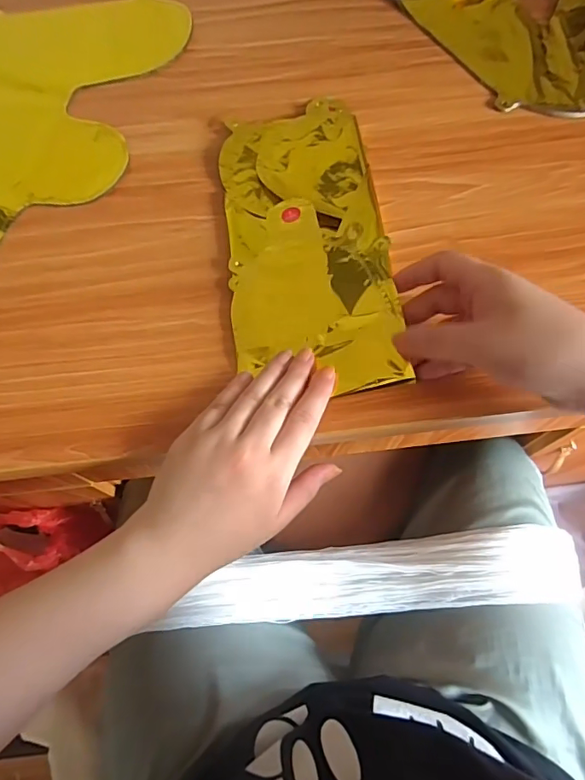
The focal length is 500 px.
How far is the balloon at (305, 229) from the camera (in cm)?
38.5
